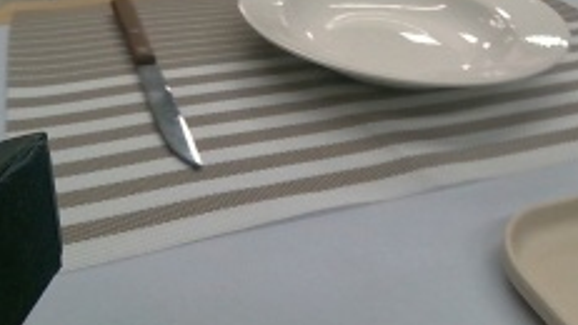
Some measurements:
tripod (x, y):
No tripod in view
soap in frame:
False
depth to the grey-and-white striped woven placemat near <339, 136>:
11.5 inches
